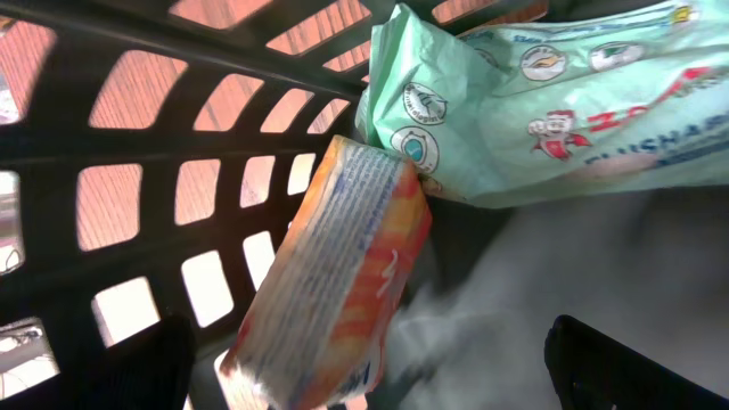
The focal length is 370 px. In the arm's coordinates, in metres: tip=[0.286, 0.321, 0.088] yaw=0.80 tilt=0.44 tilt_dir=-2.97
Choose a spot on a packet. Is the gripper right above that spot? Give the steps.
Packet: pixel (308, 352)
Going straight down, the gripper lands at: (365, 334)
Gap right in the picture ≈ -0.011 m
Gap up in the picture ≈ -0.001 m
Picture right, in the arm's axes = (cos(yaw), sin(yaw)) = (cos(0.80), sin(0.80)) = (0.697, 0.717)
Picture up, in the arm's axes = (-sin(yaw), cos(yaw)) = (-0.717, 0.697)
Move = gap right × picture right + gap up × picture up = -0.011 × (0.697, 0.717) + (-0.001) × (-0.717, 0.697) = (-0.007, -0.009) m
Goal = tip + move = (0.286, 0.321) + (-0.007, -0.009) = (0.279, 0.312) m
Length of the move = √((-0.007)² + (-0.009)²) = 0.011 m
Lined up (within 0.02 m)? 0.011 < 0.02, so yes
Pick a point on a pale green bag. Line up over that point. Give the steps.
Pale green bag: pixel (538, 112)
Going straight down, the gripper lands at: (365, 334)
Gap right in the picture ≈ 0.037 m
Gap up in the picture ≈ 0.057 m
Picture right, in the arm's axes = (cos(yaw), sin(yaw)) = (cos(0.80), sin(0.80)) = (0.697, 0.717)
Picture up, in the arm's axes = (-sin(yaw), cos(yaw)) = (-0.717, 0.697)
Move = gap right × picture right + gap up × picture up = 0.037 × (0.697, 0.717) + 0.057 × (-0.717, 0.697) = (-0.015, 0.066) m
Goal = tip + move = (0.286, 0.321) + (-0.015, 0.066) = (0.271, 0.387) m
Length of the move = √((-0.015)² + 0.066²) = 0.068 m
Already lined up (within 0.02 m)? 0.068 ≥ 0.02, so no
